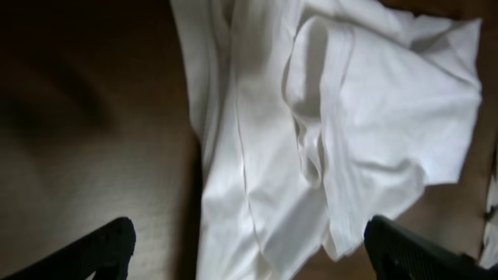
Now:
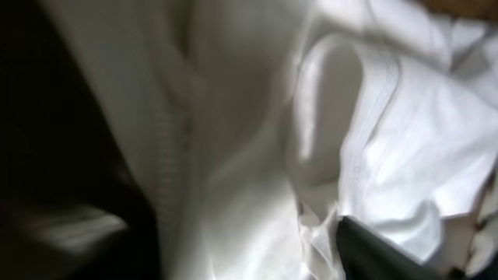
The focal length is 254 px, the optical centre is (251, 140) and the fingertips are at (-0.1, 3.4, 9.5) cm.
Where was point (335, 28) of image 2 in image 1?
[316, 12]
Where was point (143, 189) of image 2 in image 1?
[193, 103]
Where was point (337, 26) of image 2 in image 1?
[317, 11]
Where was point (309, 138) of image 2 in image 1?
[302, 84]
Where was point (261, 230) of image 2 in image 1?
[271, 136]
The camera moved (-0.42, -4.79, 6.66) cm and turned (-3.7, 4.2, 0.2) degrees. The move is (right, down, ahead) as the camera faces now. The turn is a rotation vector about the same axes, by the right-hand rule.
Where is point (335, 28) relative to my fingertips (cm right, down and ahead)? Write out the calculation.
In image 1: (316, 12)
Lens distortion: small
With the camera's turn undone = (316, 12) rotated by (3.7, -4.2, -0.2) degrees = (298, -7)
Parallax in x = 298 - 335 = -37 px
Pixels from centre = 298 - 251 = 47 px
Depth = (focal length * move right - pixels from centre * move ahead) / parallax = (254 * (-0.42) - 47 * 6.66) / (-37) = (-106.68 - 313.02) / (-37) = -419.7 / (-37) = 11.3 cm
Right of the camera = (x - centre x) * depth / focal length = (335 - 251) * 11.3 / 254 = 3.7 cm
Down from the camera = (y - centre y) * depth / focal length = (28 - 140) * 11.3 / 254 = -5.0 cm
From the fingertips = (right, down, depth) - fingertips = (3.7, -5.0, 11.3) - (-0.1, 3.4, 9.5) = (3.8, -8.4, 1.8) cm
Is that point where the fingertips would close? no
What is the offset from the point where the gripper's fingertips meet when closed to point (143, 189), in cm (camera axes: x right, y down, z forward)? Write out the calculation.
In image 1: (193, 103)
Lens distortion: small
With the camera's turn undone = (193, 103) rotated by (3.7, -4.2, -0.2) degrees = (172, 85)
Parallax in y = 85 - 189 = -104 px
Pixels from centre = 85 - 140 = -55 px
Depth = (focal length * move down - pixels from centre * move ahead) / parallax = (254 * (-4.79) - (-55) * 6.66) / (-104) = (-1216.66 - (-366.3)) / (-104) = -850.36 / (-104) = 8.2 cm
Right of the camera = (x - centre x) * depth / focal length = (143 - 251) * 8.2 / 254 = -3.5 cm
Down from the camera = (y - centre y) * depth / focal length = (189 - 140) * 8.2 / 254 = 1.6 cm
From the fingertips = (right, down, depth) - fingertips = (-3.5, 1.6, 8.2) - (-0.1, 3.4, 9.5) = (-3.4, -1.8, -1.3) cm
Is that point where the fingertips would close? no
